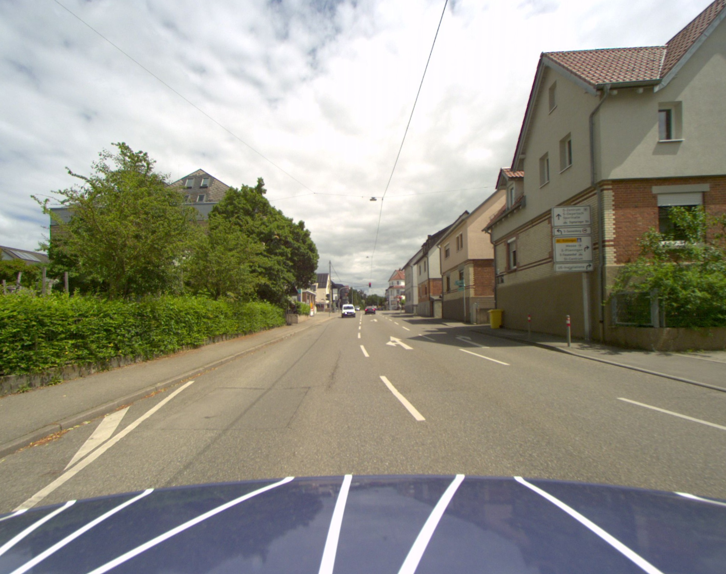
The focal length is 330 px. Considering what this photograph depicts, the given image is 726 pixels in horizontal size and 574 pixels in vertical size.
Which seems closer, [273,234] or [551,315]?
[551,315]

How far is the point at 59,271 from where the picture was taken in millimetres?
20846

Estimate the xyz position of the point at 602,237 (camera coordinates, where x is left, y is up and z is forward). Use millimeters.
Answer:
(-7780, 1563, 11320)

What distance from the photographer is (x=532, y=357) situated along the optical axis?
952 cm

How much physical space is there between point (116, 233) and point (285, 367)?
5506 mm

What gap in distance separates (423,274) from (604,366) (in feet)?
120

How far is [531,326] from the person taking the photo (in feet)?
52.3

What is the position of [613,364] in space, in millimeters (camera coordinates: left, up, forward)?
(-6068, -1913, 8231)

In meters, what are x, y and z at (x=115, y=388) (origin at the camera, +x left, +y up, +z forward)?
(5.01, -2.05, 6.36)

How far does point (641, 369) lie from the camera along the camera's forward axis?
7.60 m

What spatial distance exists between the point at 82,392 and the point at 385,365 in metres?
6.59

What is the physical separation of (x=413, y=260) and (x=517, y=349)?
1740 inches

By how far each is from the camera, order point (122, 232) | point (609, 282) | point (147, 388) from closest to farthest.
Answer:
point (147, 388) < point (122, 232) < point (609, 282)

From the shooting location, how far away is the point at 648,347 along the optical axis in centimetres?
943

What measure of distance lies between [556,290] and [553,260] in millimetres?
1291

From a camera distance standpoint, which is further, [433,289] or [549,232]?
[433,289]

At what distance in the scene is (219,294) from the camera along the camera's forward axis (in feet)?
51.6

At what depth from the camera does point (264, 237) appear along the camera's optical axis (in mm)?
22076

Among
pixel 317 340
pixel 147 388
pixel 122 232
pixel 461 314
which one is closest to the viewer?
pixel 147 388

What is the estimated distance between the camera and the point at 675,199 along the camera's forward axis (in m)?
11.4

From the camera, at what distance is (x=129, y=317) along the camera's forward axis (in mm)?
8343

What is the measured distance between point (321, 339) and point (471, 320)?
514 inches

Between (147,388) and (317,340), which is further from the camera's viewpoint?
(317,340)
